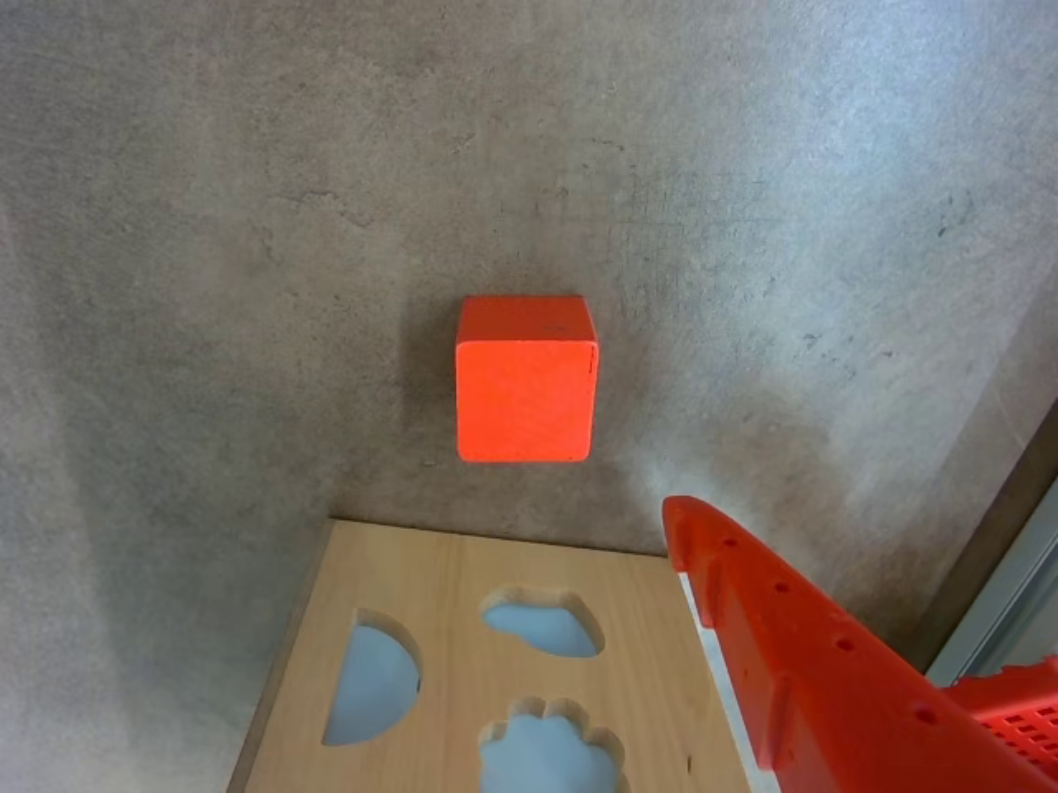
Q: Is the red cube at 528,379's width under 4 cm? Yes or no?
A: yes
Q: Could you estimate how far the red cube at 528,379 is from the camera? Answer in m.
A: 0.254 m
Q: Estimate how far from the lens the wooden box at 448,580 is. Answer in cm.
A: 31.6 cm
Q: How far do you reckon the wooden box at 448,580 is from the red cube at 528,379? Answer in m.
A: 0.079 m
